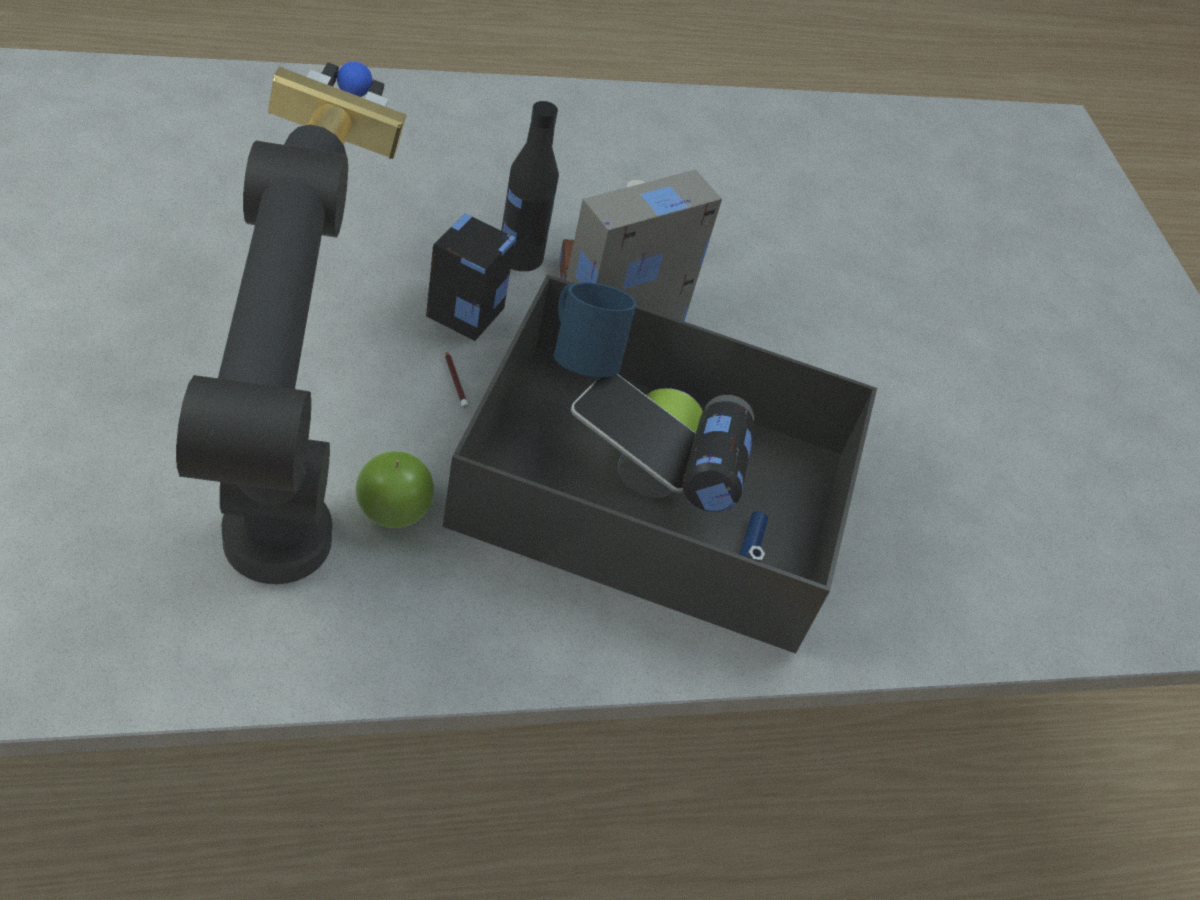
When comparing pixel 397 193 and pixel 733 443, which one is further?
pixel 397 193

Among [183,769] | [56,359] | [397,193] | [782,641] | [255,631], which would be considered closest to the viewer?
[255,631]

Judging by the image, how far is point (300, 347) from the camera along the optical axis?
3.790 ft

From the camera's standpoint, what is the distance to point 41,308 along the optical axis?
1.521 metres

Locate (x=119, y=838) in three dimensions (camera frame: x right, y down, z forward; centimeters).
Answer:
(-66.3, 53.6, 182.1)

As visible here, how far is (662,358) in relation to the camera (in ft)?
5.120

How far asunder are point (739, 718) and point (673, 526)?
0.737 meters

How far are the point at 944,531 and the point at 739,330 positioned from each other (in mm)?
369

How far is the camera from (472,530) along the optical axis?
1.410 metres

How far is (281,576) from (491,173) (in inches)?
28.45

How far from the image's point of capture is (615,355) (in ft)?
4.742

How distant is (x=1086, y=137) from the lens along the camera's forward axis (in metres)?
2.125

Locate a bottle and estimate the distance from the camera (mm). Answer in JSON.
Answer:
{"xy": [532, 190], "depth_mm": 1597}

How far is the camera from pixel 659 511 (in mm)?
1482

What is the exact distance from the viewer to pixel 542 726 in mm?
2040

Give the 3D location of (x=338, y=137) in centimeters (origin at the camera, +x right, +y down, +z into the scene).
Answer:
(-27.7, -33.0, 139.6)

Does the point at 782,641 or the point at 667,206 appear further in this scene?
the point at 667,206

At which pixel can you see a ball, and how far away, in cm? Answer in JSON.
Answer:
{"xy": [354, 78], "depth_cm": 147.3}

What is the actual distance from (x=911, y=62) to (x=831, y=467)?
220.8 centimetres
